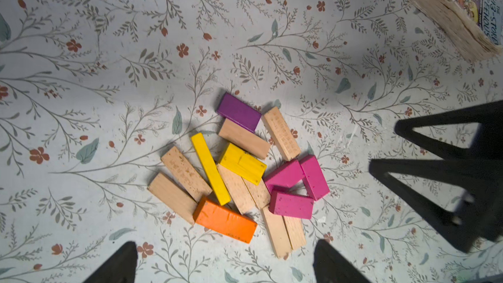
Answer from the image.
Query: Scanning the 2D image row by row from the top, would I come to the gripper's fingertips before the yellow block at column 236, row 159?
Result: No.
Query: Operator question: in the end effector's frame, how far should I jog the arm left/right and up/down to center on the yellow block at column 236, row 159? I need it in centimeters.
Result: Right 1.7 cm, down 4.8 cm.
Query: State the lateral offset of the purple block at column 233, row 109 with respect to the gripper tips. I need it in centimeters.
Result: Right 1.2 cm.
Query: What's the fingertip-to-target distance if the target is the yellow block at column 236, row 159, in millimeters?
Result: About 159 mm.
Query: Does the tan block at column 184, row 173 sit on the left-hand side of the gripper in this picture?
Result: Yes.
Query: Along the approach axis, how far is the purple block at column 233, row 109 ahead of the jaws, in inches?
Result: About 7.5 in.
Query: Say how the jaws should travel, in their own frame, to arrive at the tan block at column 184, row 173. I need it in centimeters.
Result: Left 5.0 cm, down 6.1 cm, forward 14.3 cm.
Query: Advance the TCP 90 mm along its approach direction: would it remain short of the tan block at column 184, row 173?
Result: Yes.
